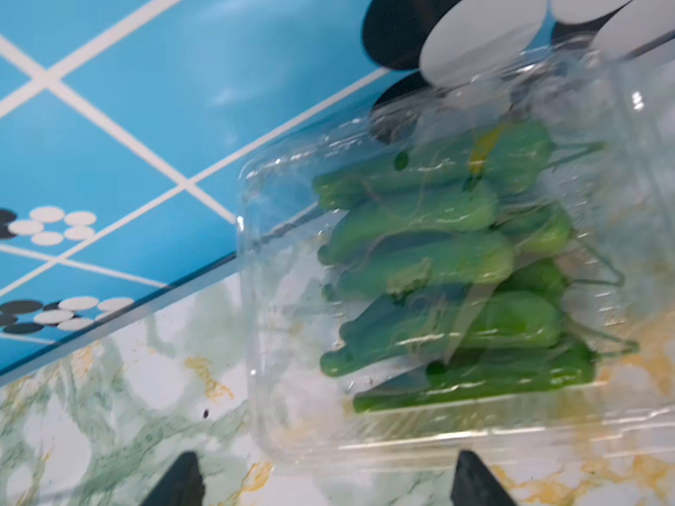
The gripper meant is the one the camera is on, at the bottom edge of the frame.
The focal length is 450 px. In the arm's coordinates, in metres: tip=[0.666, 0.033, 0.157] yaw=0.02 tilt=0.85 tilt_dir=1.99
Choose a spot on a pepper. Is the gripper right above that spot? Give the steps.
Pepper: at (500, 154)
Where the gripper would land: (427, 421)
Error right in the picture: about 0.045 m
Error up in the picture: about 0.101 m
Picture right, in the arm's axes = (cos(yaw), sin(yaw)) = (cos(0.02), sin(0.02)) = (1.000, 0.020)
Picture up, in the arm's axes = (-sin(yaw), cos(yaw)) = (-0.020, 1.000)
Move = error right * picture right + error up * picture up = 0.045 * (1.000, 0.020) + 0.101 * (-0.020, 1.000) = (0.043, 0.102) m
New position = tip + move = (0.666, 0.033) + (0.043, 0.102) = (0.709, 0.135) m
Distance to move = sqrt(0.043^2 + 0.102^2) = 0.111 m
Lined up (within 0.02 m)? 0.111 >= 0.02, so no
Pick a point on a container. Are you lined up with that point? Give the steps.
Container: at (661, 396)
Where the gripper would land: (427, 421)
Error right in the picture: about 0.093 m
Error up in the picture: about 0.012 m
Picture right, in the arm's axes = (cos(yaw), sin(yaw)) = (cos(0.02), sin(0.02)) = (1.000, 0.020)
Picture up, in the arm's axes = (-sin(yaw), cos(yaw)) = (-0.020, 1.000)
Move = error right * picture right + error up * picture up = 0.093 * (1.000, 0.020) + 0.012 * (-0.020, 1.000) = (0.093, 0.014) m
New position = tip + move = (0.666, 0.033) + (0.093, 0.014) = (0.759, 0.047) m
Distance to move = sqrt(0.093^2 + 0.014^2) = 0.094 m
Lined up (within 0.02 m)? 0.094 >= 0.02, so no
